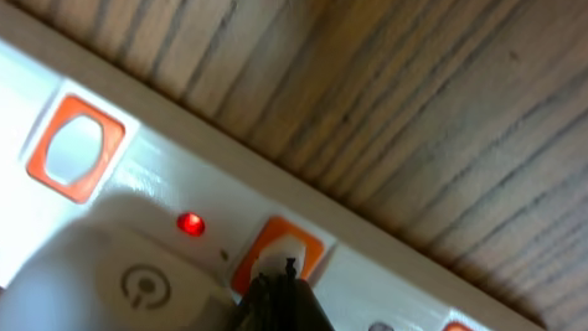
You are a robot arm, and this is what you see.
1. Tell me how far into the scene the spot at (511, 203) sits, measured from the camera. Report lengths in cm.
It's 11.0 cm away.
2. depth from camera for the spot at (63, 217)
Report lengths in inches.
Roughly 3.8 in from the viewpoint.
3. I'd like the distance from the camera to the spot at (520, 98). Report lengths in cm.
The depth is 9.7 cm.
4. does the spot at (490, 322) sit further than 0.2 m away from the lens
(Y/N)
N
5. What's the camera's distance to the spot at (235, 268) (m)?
Around 0.097 m.
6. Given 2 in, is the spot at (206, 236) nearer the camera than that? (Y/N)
N
